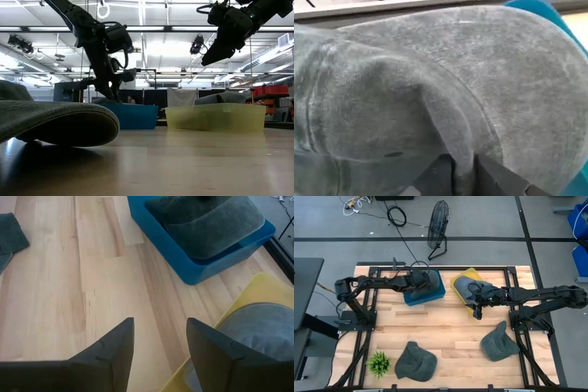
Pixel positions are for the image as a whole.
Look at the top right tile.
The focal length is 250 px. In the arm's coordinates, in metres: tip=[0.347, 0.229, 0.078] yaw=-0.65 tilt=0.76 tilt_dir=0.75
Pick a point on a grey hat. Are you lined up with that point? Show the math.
Grey hat: at (425, 98)
Going straight down, the gripper lands at: (464, 167)
Offset right in the image ~ -0.019 m
Offset up in the image ~ 0.020 m
Image right, in the arm's axes = (cos(yaw), sin(yaw)) = (cos(-0.65), sin(-0.65)) = (0.796, -0.605)
Image up, in the arm's axes = (-sin(yaw), cos(yaw)) = (0.605, 0.796)
Move = offset right * image right + offset up * image up = -0.019 * (0.796, -0.605) + 0.020 * (0.605, 0.796) = (-0.003, 0.027) m
Goal = tip + move = (0.347, 0.229) + (-0.003, 0.027) = (0.344, 0.256) m
Length of the move = sqrt((-0.003)**2 + 0.027**2) = 0.027 m
Lined up (within 0.02 m)? 0.027 >= 0.02, so no
